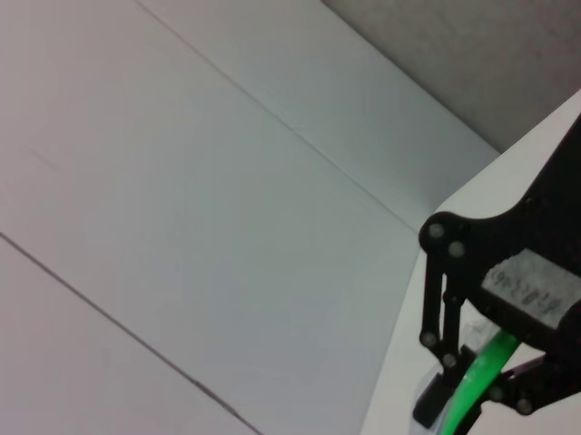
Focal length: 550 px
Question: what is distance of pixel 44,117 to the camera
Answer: 0.493 metres

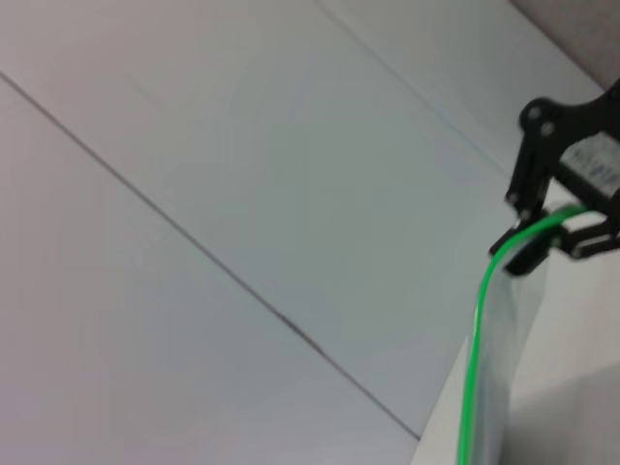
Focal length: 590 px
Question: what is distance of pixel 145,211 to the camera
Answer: 0.467 metres

